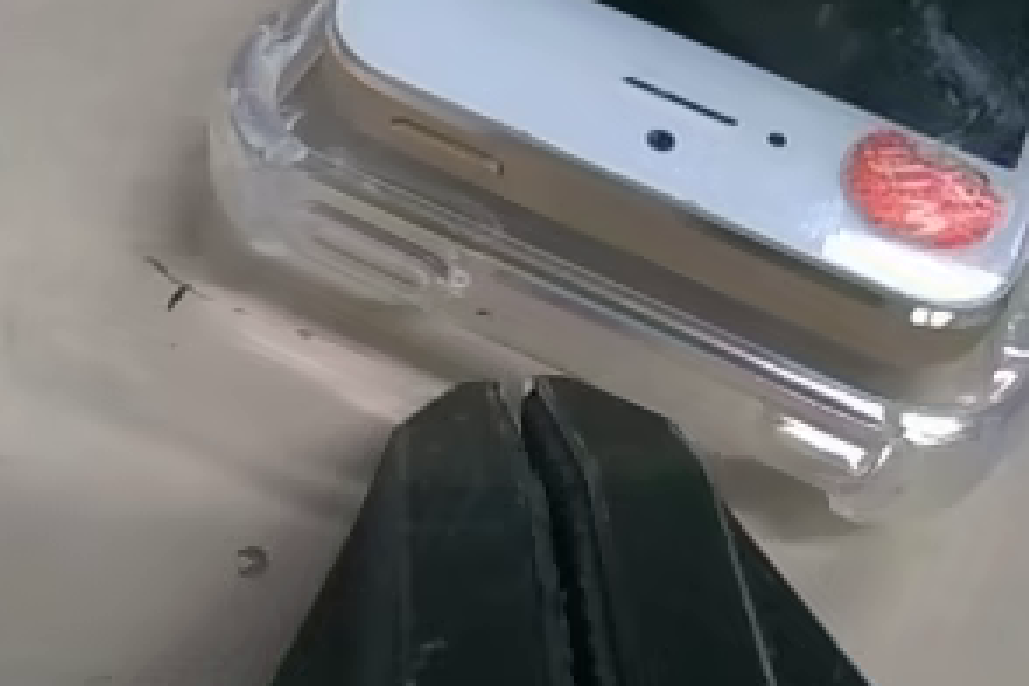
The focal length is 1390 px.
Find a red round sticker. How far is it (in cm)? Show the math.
Location: (908, 190)
Opposite edges: (849, 161), (992, 227)
Size in pixels = sqrt((992 - 849)^2 + (227 - 161)^2) = 157 px
Physical size: about 1.2 cm
Depth = focal length * physical size / size in pixels = 1390 * 1.2 / 157 = 10.6 cm
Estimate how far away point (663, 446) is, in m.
0.089
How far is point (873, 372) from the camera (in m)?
0.101
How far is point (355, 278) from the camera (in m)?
0.107
